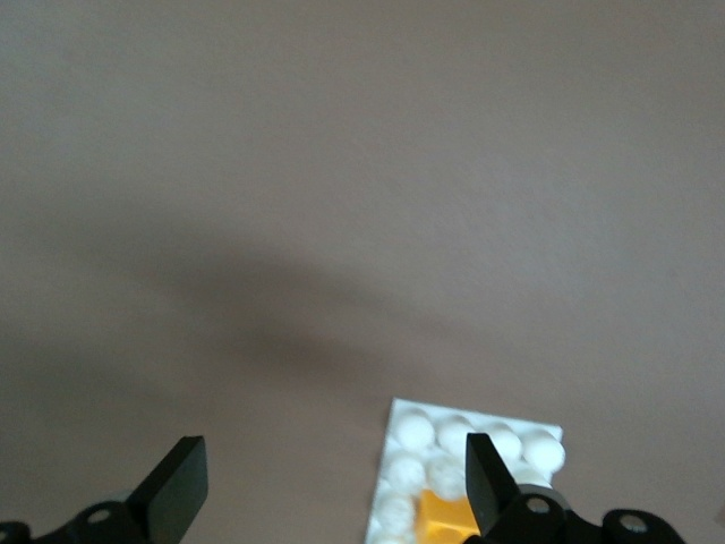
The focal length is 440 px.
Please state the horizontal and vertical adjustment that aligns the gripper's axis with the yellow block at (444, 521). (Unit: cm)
6.3 right / 11.3 down
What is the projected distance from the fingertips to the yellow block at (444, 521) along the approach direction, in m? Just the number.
0.119
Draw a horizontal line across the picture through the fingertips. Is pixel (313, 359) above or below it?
above
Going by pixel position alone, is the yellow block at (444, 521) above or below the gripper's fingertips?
below
